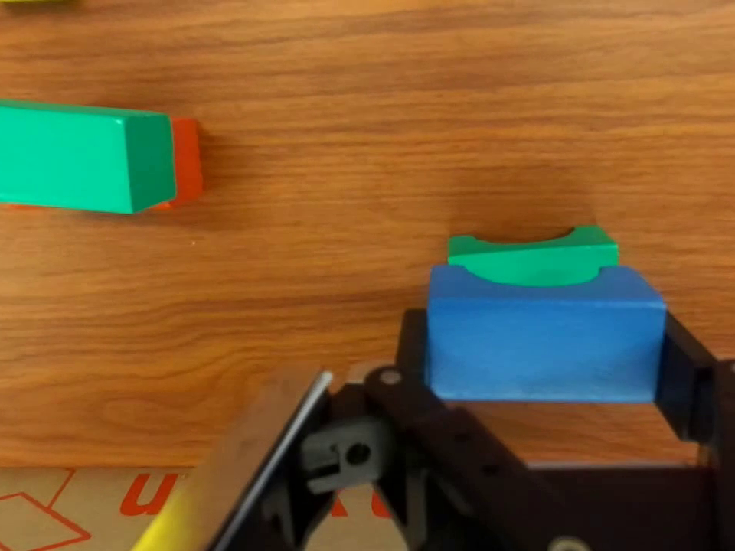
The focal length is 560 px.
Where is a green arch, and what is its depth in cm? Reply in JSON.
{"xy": [534, 264], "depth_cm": 16.9}
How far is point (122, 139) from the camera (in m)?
0.170
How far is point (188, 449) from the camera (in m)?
0.282
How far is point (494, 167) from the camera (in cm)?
23.0
